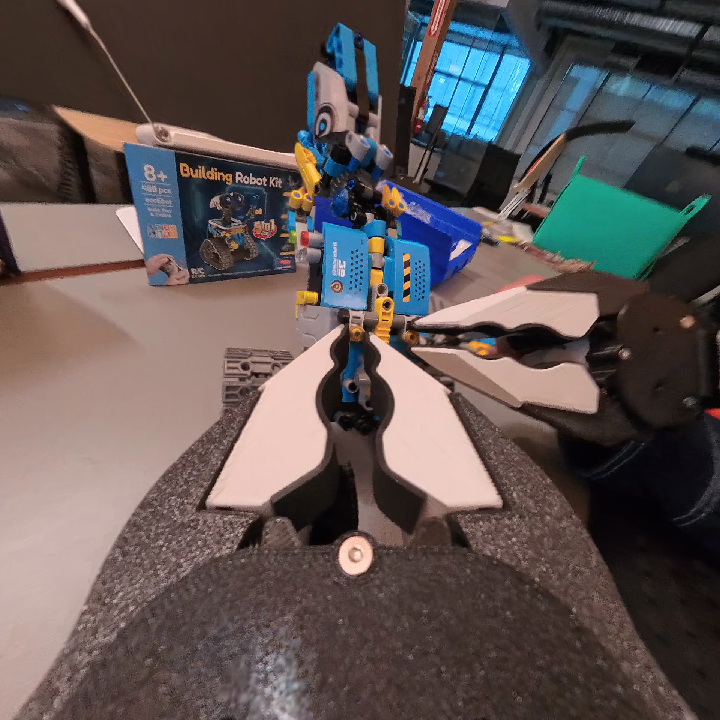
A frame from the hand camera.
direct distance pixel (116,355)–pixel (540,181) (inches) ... 225
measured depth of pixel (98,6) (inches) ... 9
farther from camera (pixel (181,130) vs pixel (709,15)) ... pixel (709,15)
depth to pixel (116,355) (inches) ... 10
